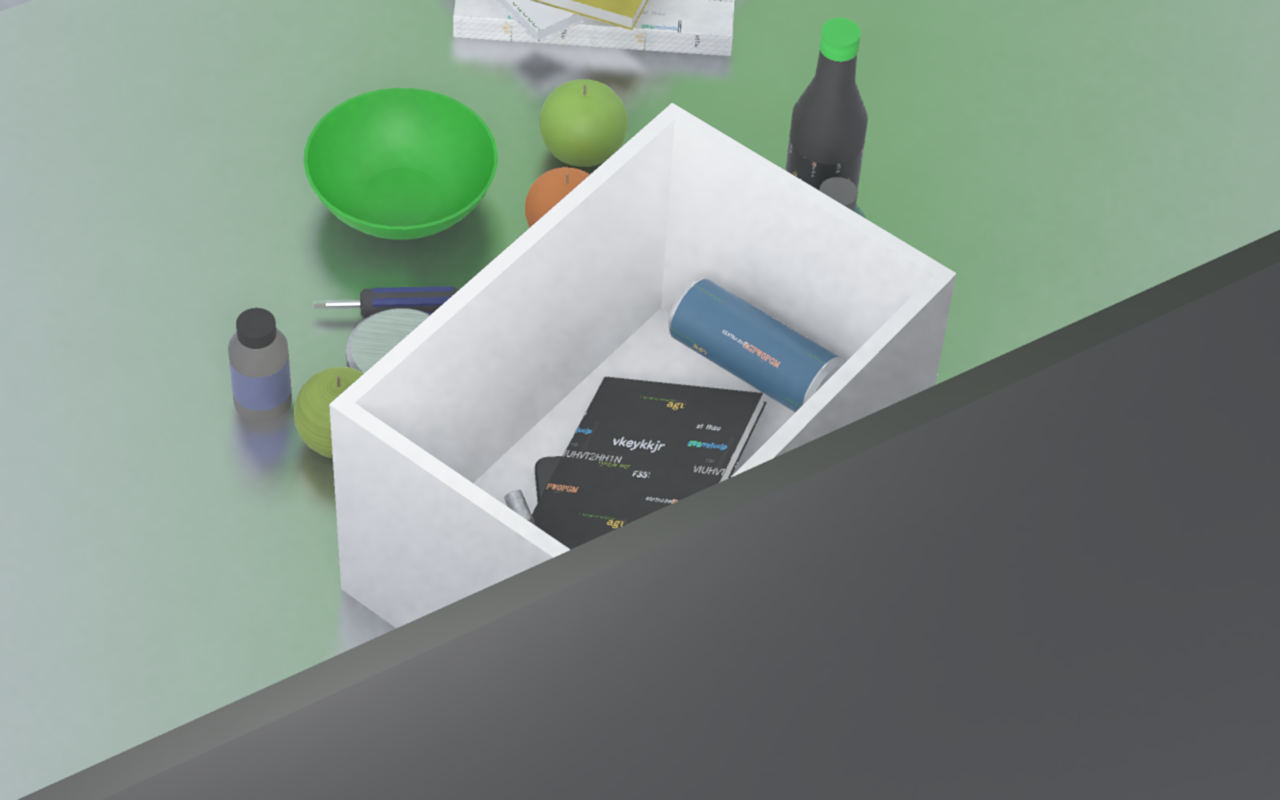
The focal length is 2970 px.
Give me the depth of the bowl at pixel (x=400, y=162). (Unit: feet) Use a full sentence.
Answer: From the lens, the bowl at pixel (x=400, y=162) is about 8.1 feet away.
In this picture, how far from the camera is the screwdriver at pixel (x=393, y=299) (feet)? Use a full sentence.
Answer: The distance from the camera to the screwdriver at pixel (x=393, y=299) is 7.7 feet.
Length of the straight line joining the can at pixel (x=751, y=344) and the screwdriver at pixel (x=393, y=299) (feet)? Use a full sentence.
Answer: The can at pixel (x=751, y=344) and the screwdriver at pixel (x=393, y=299) are 1.0 feet apart.
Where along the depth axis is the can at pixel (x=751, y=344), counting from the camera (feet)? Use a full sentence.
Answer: The distance between the lens and the can at pixel (x=751, y=344) is 7.3 feet.
